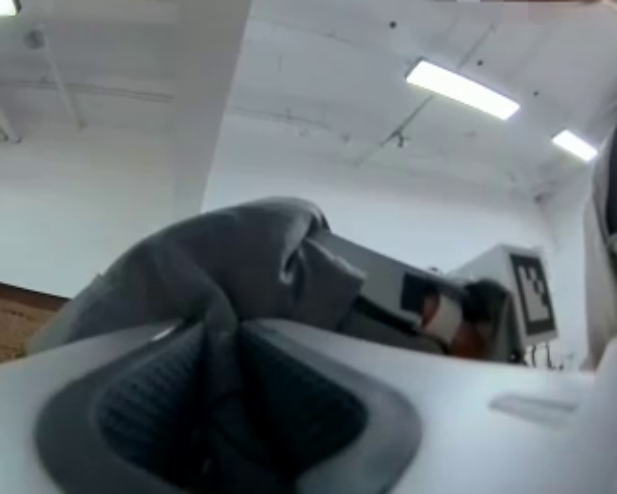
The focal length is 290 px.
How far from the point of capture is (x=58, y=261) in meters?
1.875

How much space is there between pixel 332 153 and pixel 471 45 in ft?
5.721

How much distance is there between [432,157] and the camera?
3593 mm

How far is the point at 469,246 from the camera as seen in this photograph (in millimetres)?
3839

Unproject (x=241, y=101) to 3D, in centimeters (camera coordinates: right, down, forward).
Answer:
(-58.2, -137.7, 249.3)

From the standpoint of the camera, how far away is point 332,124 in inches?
116.56

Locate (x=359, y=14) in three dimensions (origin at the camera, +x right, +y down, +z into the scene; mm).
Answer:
(496, -1679, 1814)

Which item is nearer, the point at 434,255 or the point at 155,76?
the point at 155,76

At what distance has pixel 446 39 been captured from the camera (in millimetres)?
2095

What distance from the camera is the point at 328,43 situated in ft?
6.625

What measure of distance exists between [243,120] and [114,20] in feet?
4.964

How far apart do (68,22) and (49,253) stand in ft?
6.405

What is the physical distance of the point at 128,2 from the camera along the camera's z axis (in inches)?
50.06

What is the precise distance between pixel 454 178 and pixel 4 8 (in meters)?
5.058

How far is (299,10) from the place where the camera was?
1715mm

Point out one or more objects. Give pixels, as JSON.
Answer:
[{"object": "grey cloth", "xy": [228, 282]}]

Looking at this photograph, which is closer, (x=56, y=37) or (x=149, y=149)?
(x=56, y=37)

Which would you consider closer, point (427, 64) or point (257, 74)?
point (427, 64)
